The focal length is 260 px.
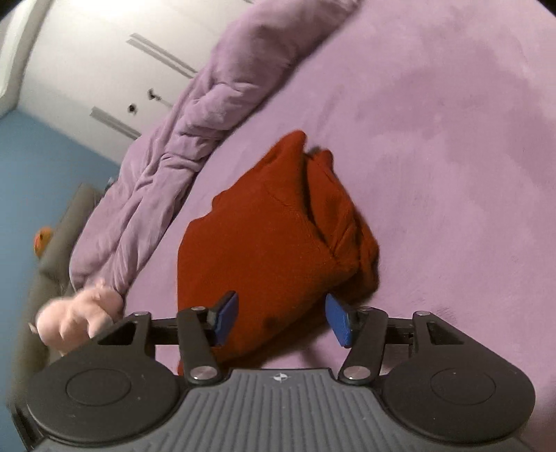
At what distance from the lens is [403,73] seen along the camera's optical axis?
214mm

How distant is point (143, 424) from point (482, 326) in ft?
0.45

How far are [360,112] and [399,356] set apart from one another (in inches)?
9.22

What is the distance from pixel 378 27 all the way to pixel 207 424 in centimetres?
46.8

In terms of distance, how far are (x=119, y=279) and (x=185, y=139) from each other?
1.948 ft

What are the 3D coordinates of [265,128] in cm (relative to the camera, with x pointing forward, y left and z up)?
(43.6, 2.6, 18.9)

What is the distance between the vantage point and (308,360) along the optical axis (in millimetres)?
167

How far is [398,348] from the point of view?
4.52 inches

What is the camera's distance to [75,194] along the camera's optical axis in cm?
155.5

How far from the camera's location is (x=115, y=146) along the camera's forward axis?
6.918 ft

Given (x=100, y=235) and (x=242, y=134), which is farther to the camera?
(x=100, y=235)

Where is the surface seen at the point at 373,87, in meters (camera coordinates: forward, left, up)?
(0.245, -0.104, 0.165)

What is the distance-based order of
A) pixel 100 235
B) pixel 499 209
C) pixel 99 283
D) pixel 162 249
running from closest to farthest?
pixel 499 209
pixel 162 249
pixel 99 283
pixel 100 235

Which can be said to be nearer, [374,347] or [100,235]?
[374,347]

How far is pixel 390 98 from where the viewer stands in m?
0.22

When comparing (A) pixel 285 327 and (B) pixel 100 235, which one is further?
(B) pixel 100 235

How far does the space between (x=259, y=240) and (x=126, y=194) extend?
1.08 metres

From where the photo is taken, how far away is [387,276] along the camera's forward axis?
0.497 ft

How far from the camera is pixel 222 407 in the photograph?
1.77 inches

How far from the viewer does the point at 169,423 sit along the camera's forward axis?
38 millimetres

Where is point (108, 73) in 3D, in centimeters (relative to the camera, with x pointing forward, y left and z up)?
(155.1, 148.3, 139.2)

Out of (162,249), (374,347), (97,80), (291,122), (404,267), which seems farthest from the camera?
(97,80)

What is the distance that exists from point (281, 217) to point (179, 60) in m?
2.19
